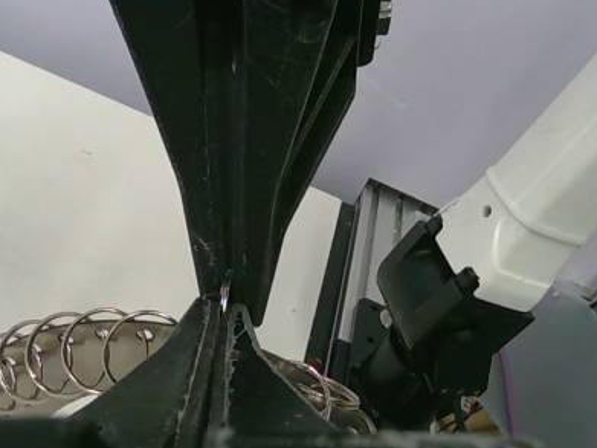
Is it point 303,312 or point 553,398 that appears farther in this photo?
point 553,398

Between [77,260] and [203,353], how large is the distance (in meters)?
0.378

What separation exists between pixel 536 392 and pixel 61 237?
1.408ft

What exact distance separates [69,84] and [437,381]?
48.7 cm

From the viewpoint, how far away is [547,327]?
0.629 meters

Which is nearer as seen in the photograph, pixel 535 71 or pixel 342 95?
pixel 342 95

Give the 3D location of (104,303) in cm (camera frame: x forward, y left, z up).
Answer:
(42.9, 14.3, -5.8)

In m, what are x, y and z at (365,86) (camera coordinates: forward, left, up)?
(0.646, -0.069, 0.144)

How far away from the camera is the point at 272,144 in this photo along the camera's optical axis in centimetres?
13.1

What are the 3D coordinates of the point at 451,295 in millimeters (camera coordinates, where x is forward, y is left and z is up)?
(351, -86, -41)

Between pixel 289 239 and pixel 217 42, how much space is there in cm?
45.2

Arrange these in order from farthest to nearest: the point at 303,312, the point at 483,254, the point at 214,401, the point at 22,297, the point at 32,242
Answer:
the point at 303,312 → the point at 32,242 → the point at 22,297 → the point at 483,254 → the point at 214,401

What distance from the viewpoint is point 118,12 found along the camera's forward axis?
11.7 centimetres

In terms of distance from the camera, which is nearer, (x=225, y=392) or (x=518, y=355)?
(x=225, y=392)

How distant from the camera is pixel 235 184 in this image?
0.138 meters

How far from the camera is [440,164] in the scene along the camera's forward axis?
681 millimetres

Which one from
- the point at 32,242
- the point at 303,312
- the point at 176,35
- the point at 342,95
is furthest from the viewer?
the point at 303,312

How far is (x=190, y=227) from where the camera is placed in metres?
0.145

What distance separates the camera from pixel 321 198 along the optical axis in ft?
2.145

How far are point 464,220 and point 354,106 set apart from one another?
0.324 m

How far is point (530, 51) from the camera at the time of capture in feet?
1.971

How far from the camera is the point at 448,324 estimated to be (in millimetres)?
358
